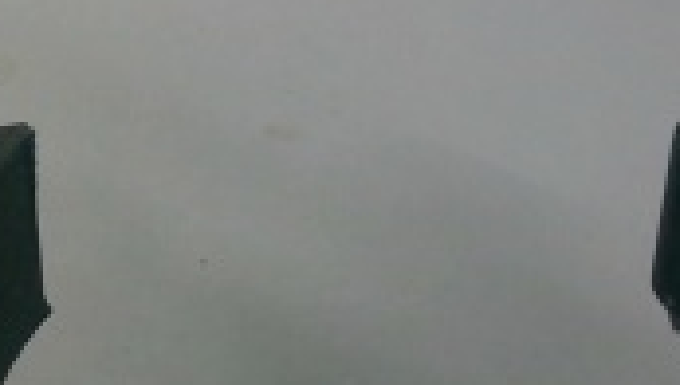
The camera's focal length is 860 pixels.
Query: How far does the surface at 218,64 sit from the surface at 623,5 (centimeters)? Answer in a sentence.
Result: Taking depth into account, the surface at 623,5 and the surface at 218,64 are 9.1 centimetres apart.
Query: How far does the surface at 288,261 sit from the surface at 512,383 (centimeters)? Answer in a sentence.
Result: Taking depth into account, the surface at 512,383 and the surface at 288,261 are 4.3 centimetres apart.
Query: How far does the surface at 560,33 sit from the surface at 182,123 (centimeters)? Answer in a sentence.
Result: Taking depth into account, the surface at 182,123 and the surface at 560,33 are 8.3 centimetres apart.
Query: Which object has the greater depth, the surface at 182,123 or the surface at 623,5? Answer in a sentence.
Result: Of the pair the surface at 182,123 and the surface at 623,5, the one farther out is the surface at 623,5.
Query: Of the two, the surface at 512,383 and the surface at 560,33, which one is farther back? Answer in a sentence.
Result: Ranking the surface at 512,383 and the surface at 560,33 by depth, the farther comes out as the surface at 560,33.
Query: Find the depth of the surface at 465,331. In centimeters, please. Answer in a sentence.
Result: The distance from the camera to the surface at 465,331 is 15.2 centimetres.
Query: quick q: the surface at 218,64 under 7.7 centimetres from the cam?
Result: No.
Query: quick q: the surface at 288,261 under 9 centimetres from the cam?
Result: No.
